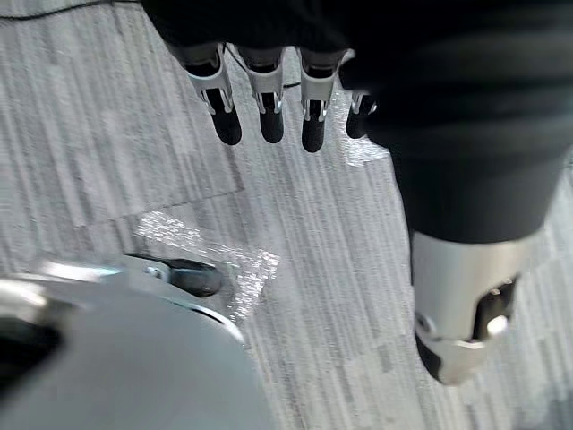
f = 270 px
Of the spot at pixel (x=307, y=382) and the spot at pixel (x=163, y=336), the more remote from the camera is the spot at pixel (x=307, y=382).
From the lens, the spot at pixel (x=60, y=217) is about 20 inches away.
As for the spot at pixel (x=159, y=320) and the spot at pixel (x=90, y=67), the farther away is the spot at pixel (x=90, y=67).
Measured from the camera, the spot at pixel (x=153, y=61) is 21 inches away.
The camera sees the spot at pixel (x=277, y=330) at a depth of 23 inches.
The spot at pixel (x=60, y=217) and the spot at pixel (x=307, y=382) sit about 24 inches from each other.
